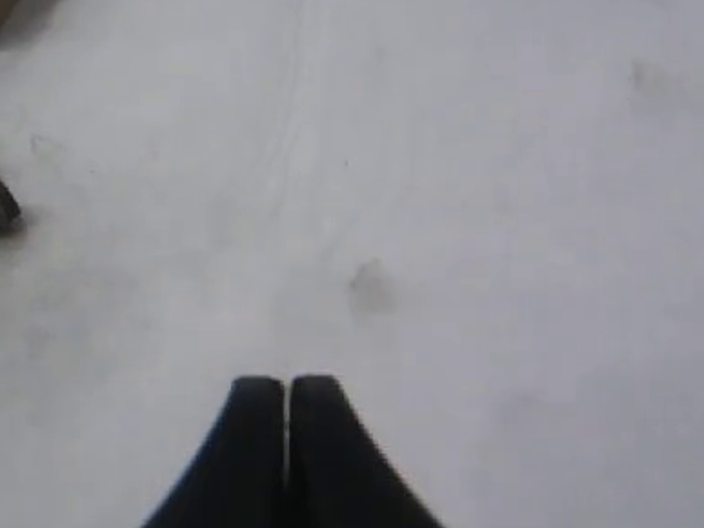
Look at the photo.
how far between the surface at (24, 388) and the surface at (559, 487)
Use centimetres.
15.5 cm

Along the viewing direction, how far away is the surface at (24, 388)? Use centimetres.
26.7 cm

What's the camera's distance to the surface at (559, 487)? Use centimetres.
24.5 cm

